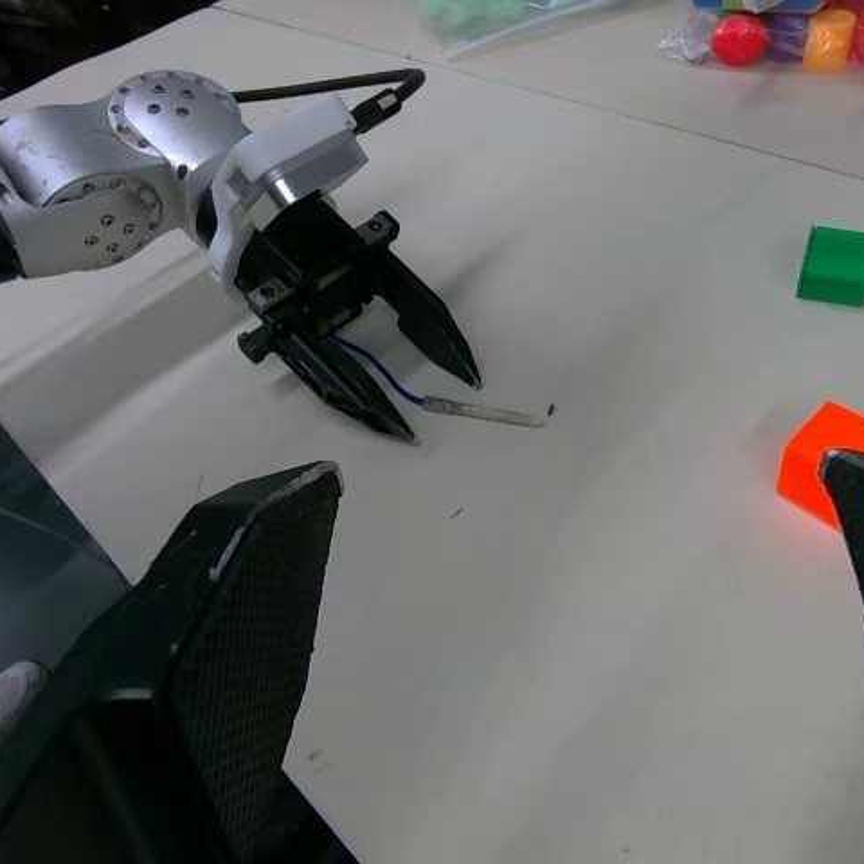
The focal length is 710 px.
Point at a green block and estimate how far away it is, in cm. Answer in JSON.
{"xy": [841, 260], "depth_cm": 31.4}
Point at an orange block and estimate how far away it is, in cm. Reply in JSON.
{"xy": [836, 427], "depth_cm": 24.4}
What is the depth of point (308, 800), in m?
0.210
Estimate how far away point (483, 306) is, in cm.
35.4
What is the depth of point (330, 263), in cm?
29.8
